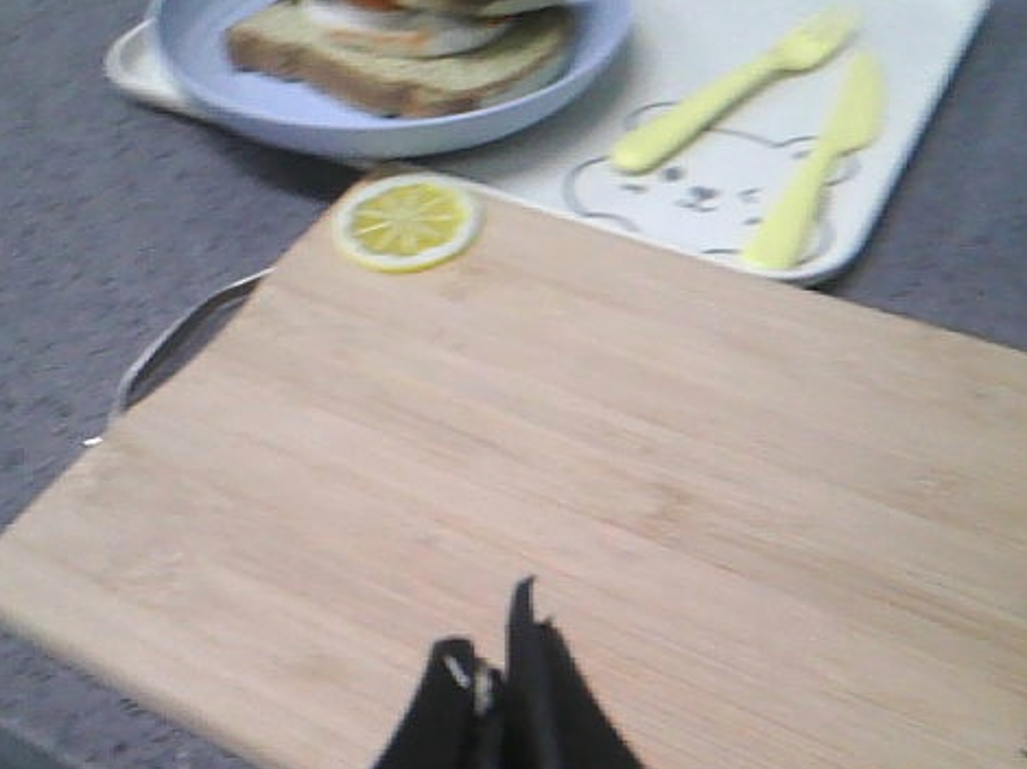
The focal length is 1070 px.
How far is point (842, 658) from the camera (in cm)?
30.2
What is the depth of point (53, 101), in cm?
54.0
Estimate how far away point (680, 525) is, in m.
0.335
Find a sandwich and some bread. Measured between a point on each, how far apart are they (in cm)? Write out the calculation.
Sandwich: at (422, 20), depth: about 48.2 cm
Bread: at (276, 42), depth: about 49.8 cm
Gap across the image: about 6.8 cm
Depth gap = 49.8 - 48.2 = 1.6 cm
Total distance = sqrt(gap across the image^2 + depth gap^2) = sqrt(6.8^2 + 1.6^2) = 7.0 cm
